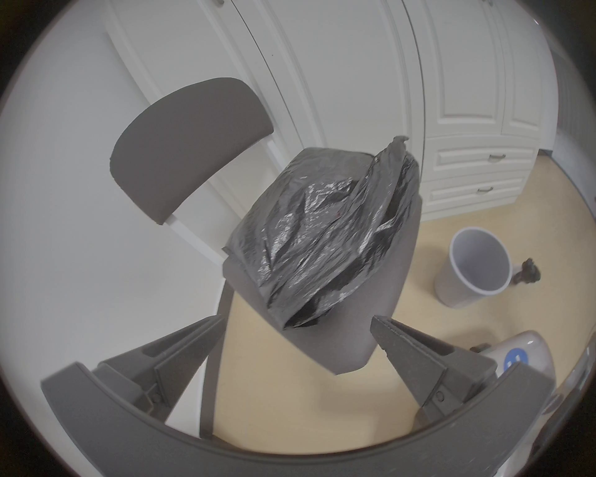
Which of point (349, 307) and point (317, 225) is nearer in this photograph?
point (349, 307)

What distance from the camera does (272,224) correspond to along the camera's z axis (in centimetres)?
29.0

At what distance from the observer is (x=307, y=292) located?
0.185m

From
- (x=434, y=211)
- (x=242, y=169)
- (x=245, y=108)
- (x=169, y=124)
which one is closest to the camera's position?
(x=169, y=124)

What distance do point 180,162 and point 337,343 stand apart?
0.415 metres

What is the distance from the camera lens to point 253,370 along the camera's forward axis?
588 mm

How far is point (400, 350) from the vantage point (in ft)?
0.200

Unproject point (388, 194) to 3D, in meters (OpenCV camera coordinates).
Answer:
(0.132, -0.065, 0.212)

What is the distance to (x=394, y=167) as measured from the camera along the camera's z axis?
0.211 metres

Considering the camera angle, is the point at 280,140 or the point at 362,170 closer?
the point at 362,170

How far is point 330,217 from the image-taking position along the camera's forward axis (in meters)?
0.256

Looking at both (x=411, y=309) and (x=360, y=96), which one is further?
(x=411, y=309)

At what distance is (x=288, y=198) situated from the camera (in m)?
0.305

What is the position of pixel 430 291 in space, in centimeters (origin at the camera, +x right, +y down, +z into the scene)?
(52.9, 20.7, 51.3)

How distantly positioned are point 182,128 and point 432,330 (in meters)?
0.930

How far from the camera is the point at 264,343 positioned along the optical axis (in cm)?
65.0

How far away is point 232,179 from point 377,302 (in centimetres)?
61.2

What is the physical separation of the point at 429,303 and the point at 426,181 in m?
0.479

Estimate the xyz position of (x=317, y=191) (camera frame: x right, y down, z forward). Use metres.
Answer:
(0.037, -0.089, 0.291)

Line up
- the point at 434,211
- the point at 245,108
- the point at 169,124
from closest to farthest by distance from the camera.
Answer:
the point at 169,124 < the point at 245,108 < the point at 434,211

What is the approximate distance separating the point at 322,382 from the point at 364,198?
0.645 metres

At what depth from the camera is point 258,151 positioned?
1.550 feet

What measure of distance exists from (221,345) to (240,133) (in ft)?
3.074
